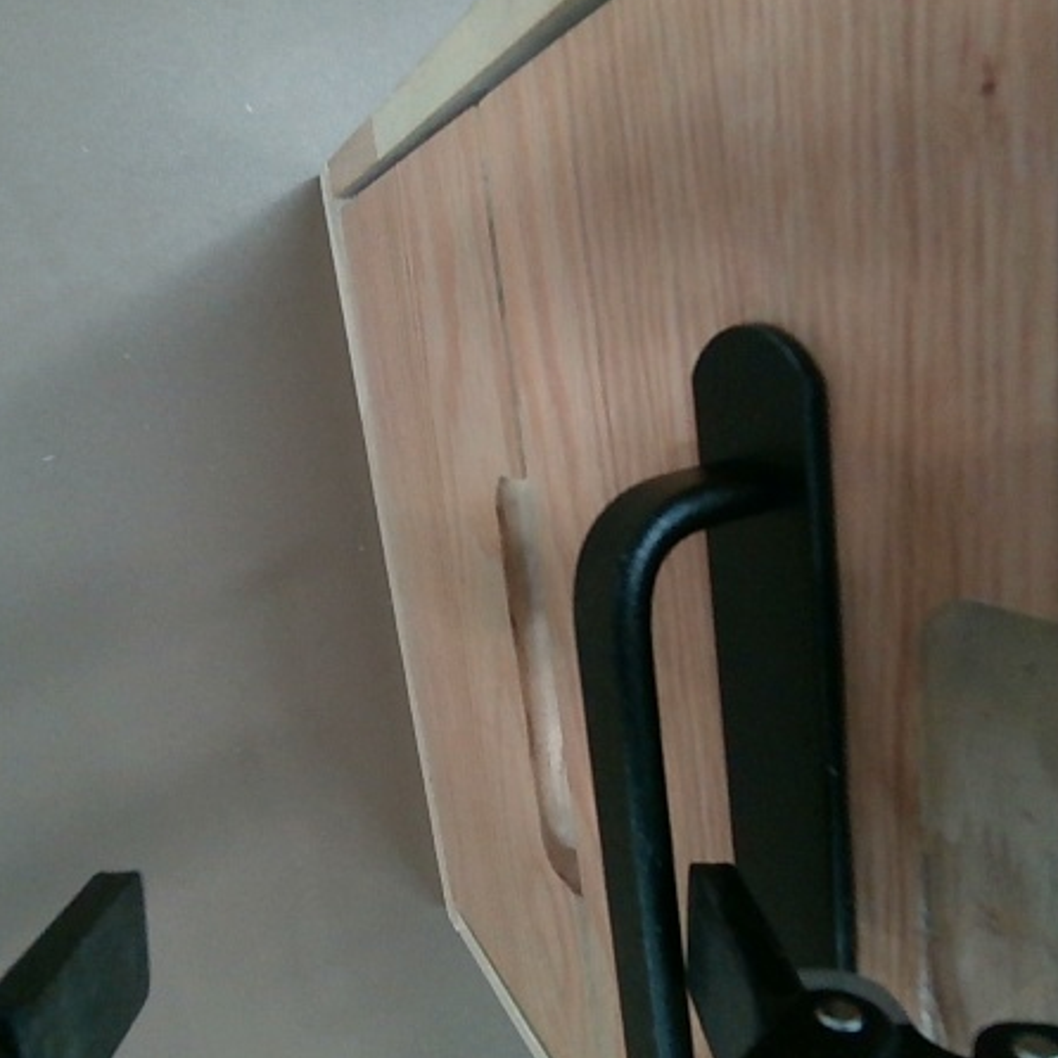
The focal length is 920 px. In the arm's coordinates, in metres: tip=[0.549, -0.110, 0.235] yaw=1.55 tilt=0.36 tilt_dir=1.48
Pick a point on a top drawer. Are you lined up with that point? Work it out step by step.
Top drawer: pixel (900, 319)
Spot straight below the gripper: (246, 577)
Gap right in the picture ≈ 0.054 m
Gap up in the picture ≈ 0.088 m
Picture right, in the arm's axes = (cos(yaw), sin(yaw)) = (cos(1.55), sin(1.55)) = (0.021, 1.000)
Picture up, in the arm's axes = (-sin(yaw), cos(yaw)) = (-1.000, 0.021)
Move = gap right × picture right + gap up × picture up = 0.054 × (0.021, 1.000) + 0.088 × (-1.000, 0.021) = (-0.087, 0.056) m
New position = tip + move = (0.549, -0.110) + (-0.087, 0.056) = (0.462, -0.054) m
Distance to move = √((-0.087)² + 0.056²) = 0.103 m
Lined up (within 0.02 m)? 0.103 ≥ 0.02, so no
